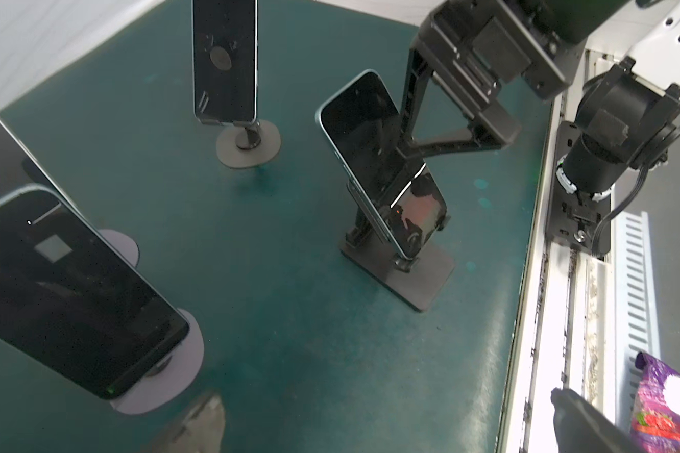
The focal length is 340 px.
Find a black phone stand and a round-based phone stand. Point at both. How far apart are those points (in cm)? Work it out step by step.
Black phone stand: at (415, 286), depth ~ 35.4 cm
Round-based phone stand: at (248, 144), depth ~ 44.7 cm
Difference in the image plane ~ 26.1 cm
Depth difference = 44.7 - 35.4 = 9.3 cm
Total distance = sqrt(difference in the image plane**2 + depth difference**2) = sqrt(26.1**2 + 9.3**2) = 27.7 cm
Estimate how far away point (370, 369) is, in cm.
31.6
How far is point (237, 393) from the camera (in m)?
0.300
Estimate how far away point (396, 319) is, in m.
0.341
